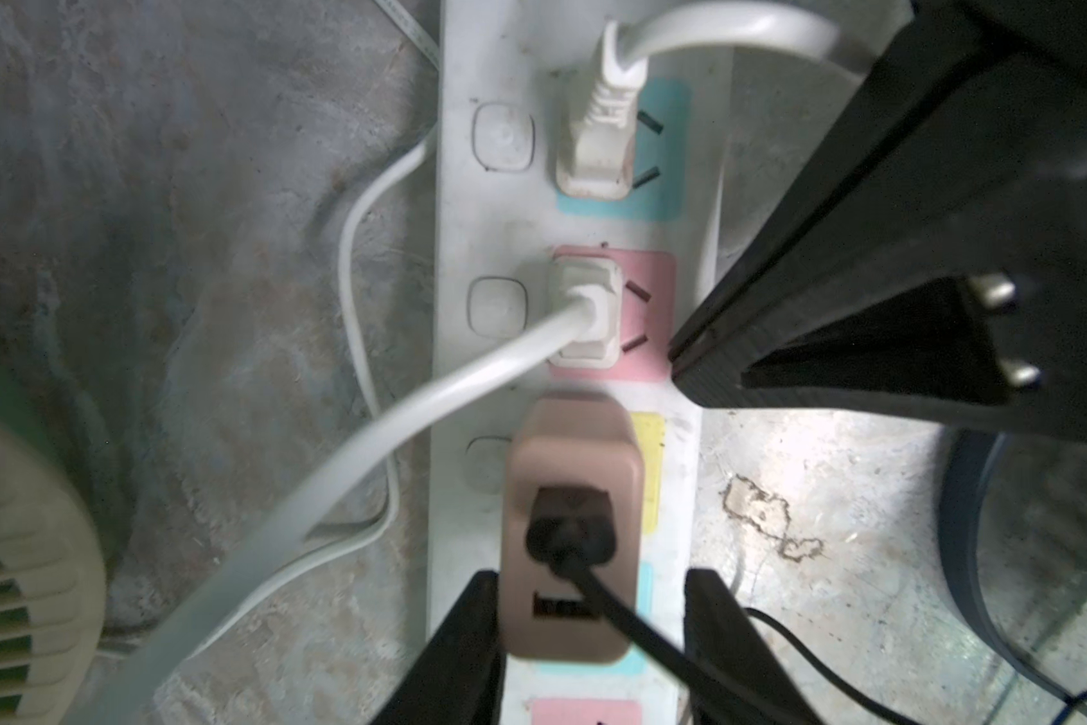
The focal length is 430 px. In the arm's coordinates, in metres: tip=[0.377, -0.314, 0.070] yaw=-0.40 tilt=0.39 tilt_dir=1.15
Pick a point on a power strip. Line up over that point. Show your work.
Power strip: at (527, 6)
Going straight down, the gripper lands at: (596, 588)
Gap right in the picture ≈ -0.017 m
Gap up in the picture ≈ 0.131 m
Picture right, in the arm's axes = (cos(yaw), sin(yaw)) = (cos(-0.40), sin(-0.40)) = (0.921, -0.389)
Picture up, in the arm's axes = (-sin(yaw), cos(yaw)) = (0.389, 0.921)
Move = gap right × picture right + gap up × picture up = -0.017 × (0.921, -0.389) + 0.131 × (0.389, 0.921) = (0.035, 0.127) m
Target = tip + move = (0.377, -0.314) + (0.035, 0.127) = (0.412, -0.187) m
Distance to move = √(0.035² + 0.127²) = 0.132 m
Lined up to begin with (within 0.02 m)? 0.132 ≥ 0.02, so no
